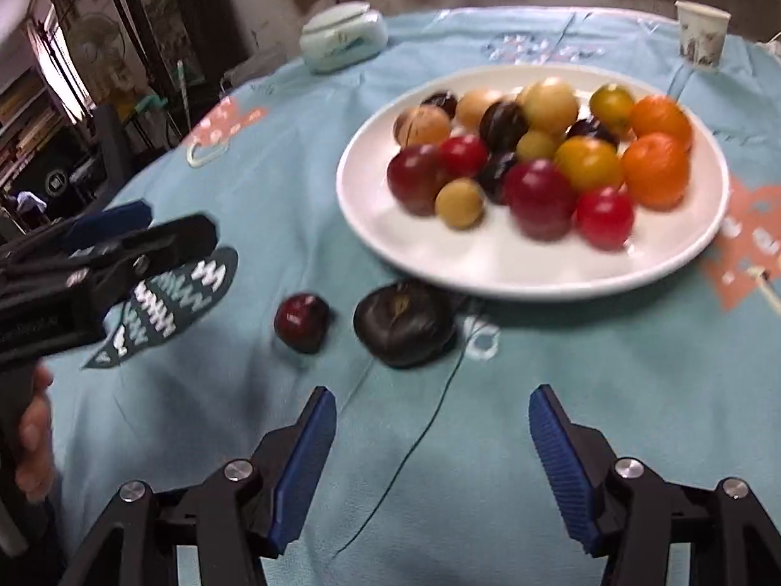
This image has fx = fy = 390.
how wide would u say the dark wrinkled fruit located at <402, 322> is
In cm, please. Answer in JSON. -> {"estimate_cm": 4.5}
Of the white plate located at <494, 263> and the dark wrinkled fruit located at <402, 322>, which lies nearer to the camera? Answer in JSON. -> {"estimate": "dark wrinkled fruit"}
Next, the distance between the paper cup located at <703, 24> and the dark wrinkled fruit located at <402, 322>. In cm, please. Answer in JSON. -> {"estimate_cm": 46.8}
